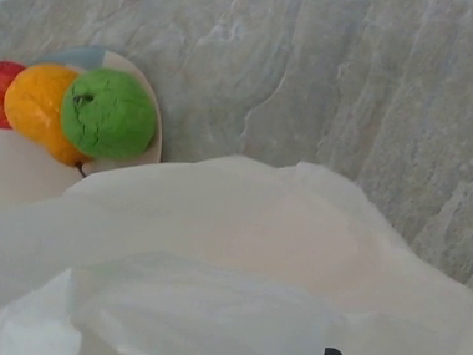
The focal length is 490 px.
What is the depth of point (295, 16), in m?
0.414
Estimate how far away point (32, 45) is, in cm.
50.8
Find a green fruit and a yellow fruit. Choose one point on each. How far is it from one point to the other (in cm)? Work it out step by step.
Green fruit: at (110, 118), depth ≈ 35.7 cm
Yellow fruit: at (35, 94), depth ≈ 38.3 cm
Gap in the image plane ≈ 7.4 cm
Depth gap = 38.3 − 35.7 = 2.6 cm
Distance = √(gap in the image plane² + depth gap²) = √(7.4² + 2.6²) = 7.8 cm
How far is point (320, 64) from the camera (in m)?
0.390
